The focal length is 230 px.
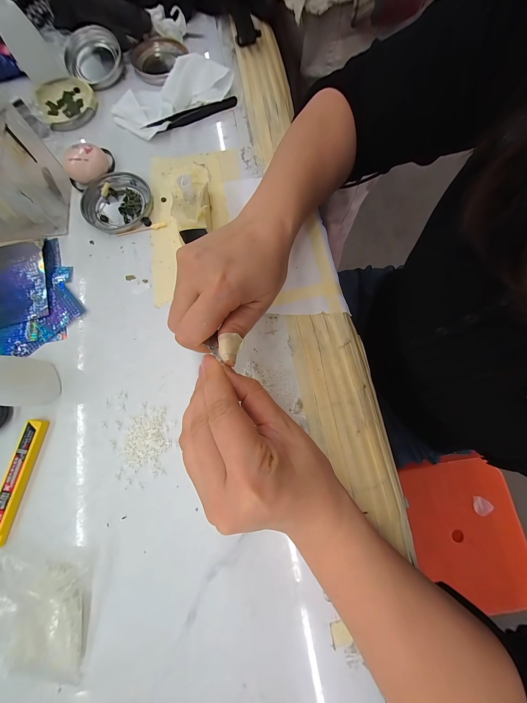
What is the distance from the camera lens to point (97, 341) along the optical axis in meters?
0.23

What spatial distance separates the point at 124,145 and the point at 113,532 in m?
0.44

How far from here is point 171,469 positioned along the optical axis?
0.21 metres

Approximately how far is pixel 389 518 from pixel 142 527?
0.21m

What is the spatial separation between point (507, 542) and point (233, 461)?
63.9cm

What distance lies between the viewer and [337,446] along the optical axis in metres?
0.20

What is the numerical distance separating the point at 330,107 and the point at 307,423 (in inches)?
12.14

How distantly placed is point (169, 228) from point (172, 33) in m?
0.33

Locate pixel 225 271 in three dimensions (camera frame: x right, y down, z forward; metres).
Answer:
(-0.024, -0.050, 0.140)

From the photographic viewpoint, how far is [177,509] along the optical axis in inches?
7.79

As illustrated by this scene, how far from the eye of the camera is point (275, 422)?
0.14 metres

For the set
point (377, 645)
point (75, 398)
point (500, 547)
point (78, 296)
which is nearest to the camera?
point (377, 645)

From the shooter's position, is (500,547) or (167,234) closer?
(167,234)

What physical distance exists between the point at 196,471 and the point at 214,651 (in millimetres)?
172

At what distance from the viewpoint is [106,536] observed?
195 millimetres

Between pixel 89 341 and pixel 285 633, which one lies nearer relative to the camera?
pixel 285 633

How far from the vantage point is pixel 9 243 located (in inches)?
10.29

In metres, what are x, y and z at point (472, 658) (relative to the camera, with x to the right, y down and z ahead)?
(0.116, 0.170, 0.125)

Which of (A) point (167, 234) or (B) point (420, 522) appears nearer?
(A) point (167, 234)

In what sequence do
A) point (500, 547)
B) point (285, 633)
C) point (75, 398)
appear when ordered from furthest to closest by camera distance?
point (500, 547), point (75, 398), point (285, 633)

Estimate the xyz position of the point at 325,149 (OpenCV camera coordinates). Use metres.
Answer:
(0.060, -0.196, 0.219)

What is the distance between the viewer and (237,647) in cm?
17.6

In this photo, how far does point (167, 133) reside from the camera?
0.963 feet
